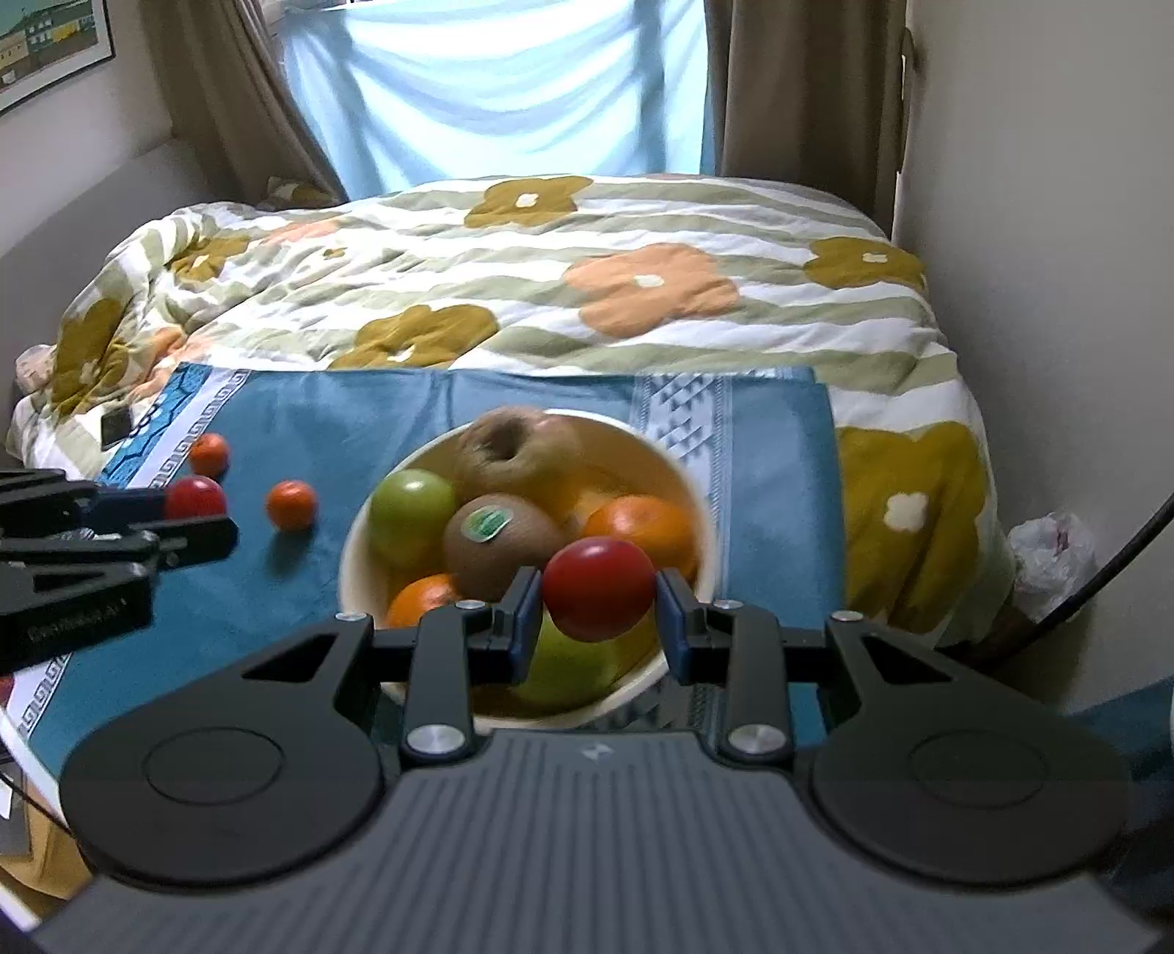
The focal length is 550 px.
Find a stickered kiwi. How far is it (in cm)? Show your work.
Position in the image: (503, 540)
Endpoints: (448, 577), (539, 509)
Size in the image = √((539 − 448)² + (577 − 509)²) = 114 px
Physical size ≈ 5.2 cm
Distance = focal length × physical size / size in the image = 550 × 5.2 / 114 = 25.1 cm
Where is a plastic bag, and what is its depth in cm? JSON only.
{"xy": [1054, 551], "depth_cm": 53.6}
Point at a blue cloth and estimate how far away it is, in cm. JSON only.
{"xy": [771, 470], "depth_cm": 33.6}
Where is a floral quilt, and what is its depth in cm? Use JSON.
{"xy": [588, 279], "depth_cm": 88.8}
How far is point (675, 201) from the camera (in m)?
1.071
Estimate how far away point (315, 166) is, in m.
1.475
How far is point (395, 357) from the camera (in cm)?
81.3
